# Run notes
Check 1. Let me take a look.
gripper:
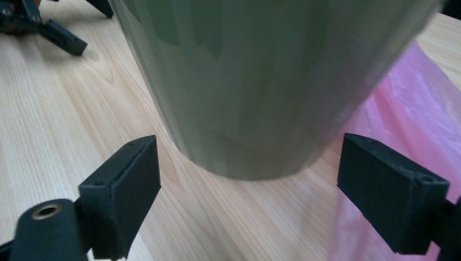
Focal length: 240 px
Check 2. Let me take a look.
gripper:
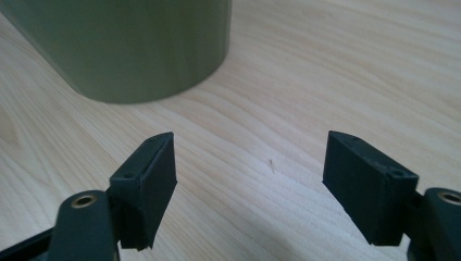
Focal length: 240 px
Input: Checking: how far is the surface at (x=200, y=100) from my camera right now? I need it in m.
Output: 0.193 meters
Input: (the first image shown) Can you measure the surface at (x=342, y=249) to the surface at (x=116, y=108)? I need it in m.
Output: 0.219 meters
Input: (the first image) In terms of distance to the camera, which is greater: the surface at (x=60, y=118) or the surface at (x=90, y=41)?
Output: the surface at (x=90, y=41)
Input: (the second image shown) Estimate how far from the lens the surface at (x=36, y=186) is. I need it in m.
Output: 0.150 meters
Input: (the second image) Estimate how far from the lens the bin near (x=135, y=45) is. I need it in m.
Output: 0.149 meters
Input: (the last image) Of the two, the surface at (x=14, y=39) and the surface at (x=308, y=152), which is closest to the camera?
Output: the surface at (x=308, y=152)
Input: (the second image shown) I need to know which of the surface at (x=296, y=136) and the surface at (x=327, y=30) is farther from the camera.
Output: the surface at (x=327, y=30)
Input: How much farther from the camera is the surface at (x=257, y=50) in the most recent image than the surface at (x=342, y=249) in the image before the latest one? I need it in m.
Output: 0.079 meters
